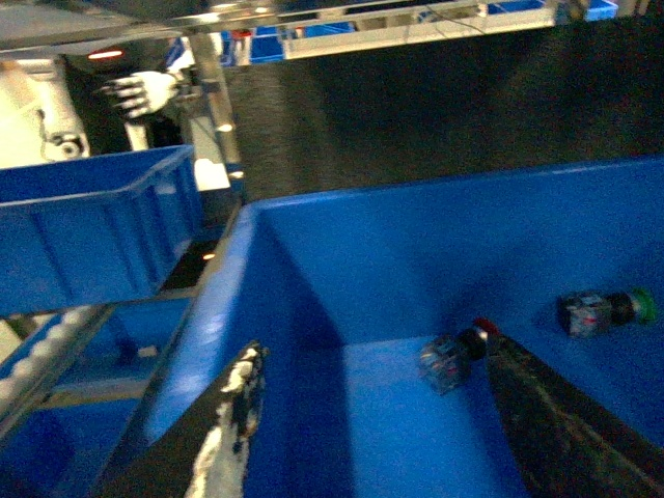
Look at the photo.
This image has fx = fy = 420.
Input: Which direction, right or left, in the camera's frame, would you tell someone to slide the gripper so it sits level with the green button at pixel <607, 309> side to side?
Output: right
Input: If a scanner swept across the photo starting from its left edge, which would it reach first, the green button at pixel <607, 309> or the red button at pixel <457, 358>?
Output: the red button
